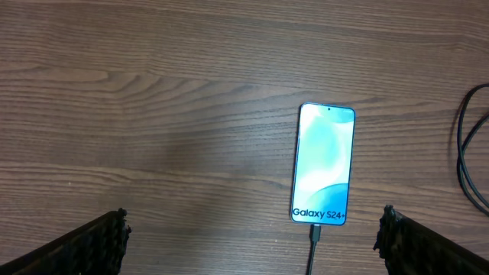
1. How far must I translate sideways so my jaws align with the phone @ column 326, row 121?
Right by 10.8 cm
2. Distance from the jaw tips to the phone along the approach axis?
Roughly 23.5 cm
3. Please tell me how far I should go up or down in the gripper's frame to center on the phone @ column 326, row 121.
Down by 5.3 cm
